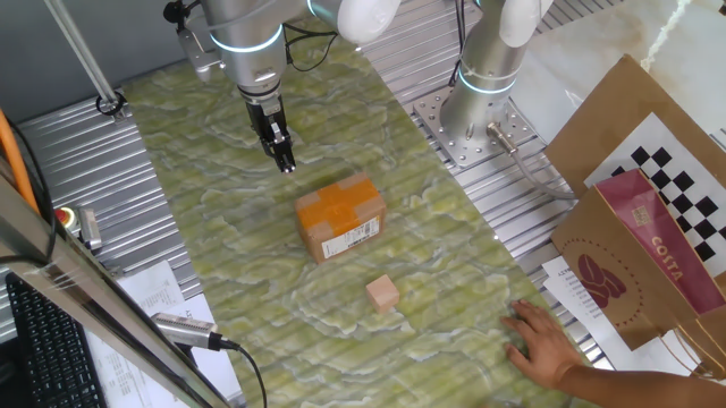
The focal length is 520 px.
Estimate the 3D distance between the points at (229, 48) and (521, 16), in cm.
52.1
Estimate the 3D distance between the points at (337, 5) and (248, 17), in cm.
11.6
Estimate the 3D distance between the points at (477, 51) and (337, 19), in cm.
46.7
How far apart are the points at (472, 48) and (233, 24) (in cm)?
54.7
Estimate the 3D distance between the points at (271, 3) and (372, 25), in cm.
13.3
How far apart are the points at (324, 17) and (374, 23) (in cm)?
6.6
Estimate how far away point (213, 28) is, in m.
0.700
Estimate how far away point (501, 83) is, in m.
1.094
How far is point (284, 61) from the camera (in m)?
0.785
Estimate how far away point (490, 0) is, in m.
0.937
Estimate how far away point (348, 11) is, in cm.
64.6
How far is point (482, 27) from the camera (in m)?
1.005
